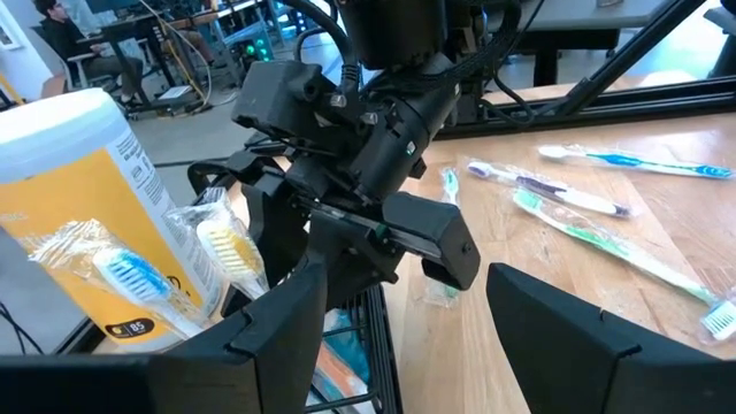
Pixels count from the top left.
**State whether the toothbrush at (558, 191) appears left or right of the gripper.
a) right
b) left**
a

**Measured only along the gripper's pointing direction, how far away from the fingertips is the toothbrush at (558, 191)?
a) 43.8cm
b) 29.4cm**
b

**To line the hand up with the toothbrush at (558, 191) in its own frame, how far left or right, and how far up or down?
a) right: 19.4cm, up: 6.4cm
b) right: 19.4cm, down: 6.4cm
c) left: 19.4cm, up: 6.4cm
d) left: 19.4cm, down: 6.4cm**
b

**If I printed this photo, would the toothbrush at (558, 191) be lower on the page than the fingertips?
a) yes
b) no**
b

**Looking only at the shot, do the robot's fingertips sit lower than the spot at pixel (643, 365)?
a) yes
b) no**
b

